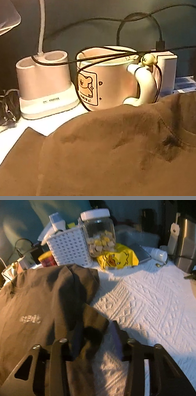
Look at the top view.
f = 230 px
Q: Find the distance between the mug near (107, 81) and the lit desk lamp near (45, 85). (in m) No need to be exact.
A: 0.12 m.
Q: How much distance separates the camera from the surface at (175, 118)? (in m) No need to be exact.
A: 0.27 m.
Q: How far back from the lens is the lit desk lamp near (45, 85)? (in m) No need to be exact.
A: 0.38 m.
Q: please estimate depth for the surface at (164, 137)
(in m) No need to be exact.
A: 0.25 m.
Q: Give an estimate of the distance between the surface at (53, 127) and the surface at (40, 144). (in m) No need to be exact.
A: 0.08 m.
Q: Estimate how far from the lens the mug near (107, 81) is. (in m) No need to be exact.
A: 0.32 m.
